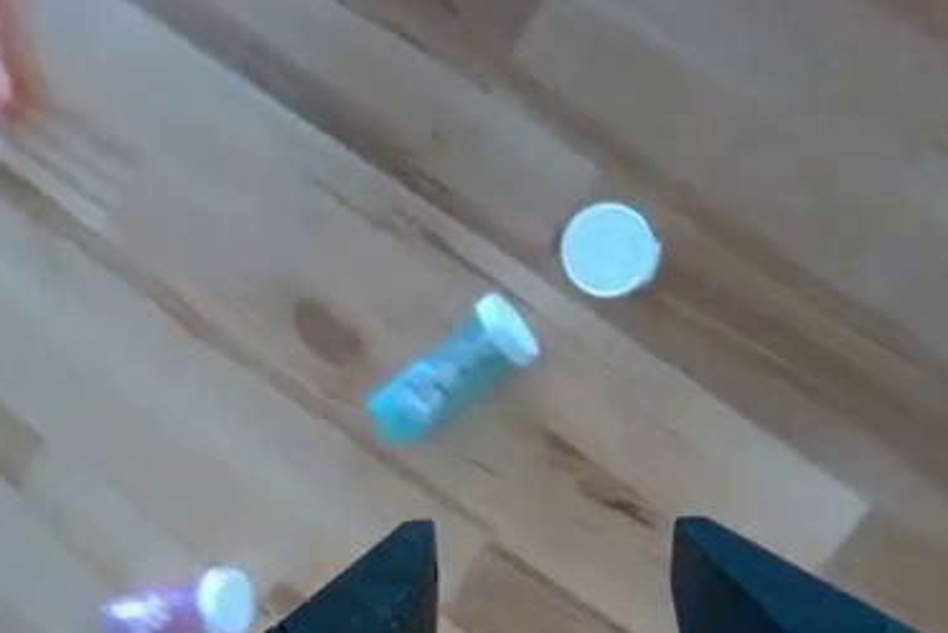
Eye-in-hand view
If you ran np.flipud on the photo, which side would the pink bottle at (158, 616) appear on, left or right?
left
Packing a shelf left to right in the order shown in the photo, does the pink bottle at (158, 616) go in before or after the white cap at (611, 247)?
before
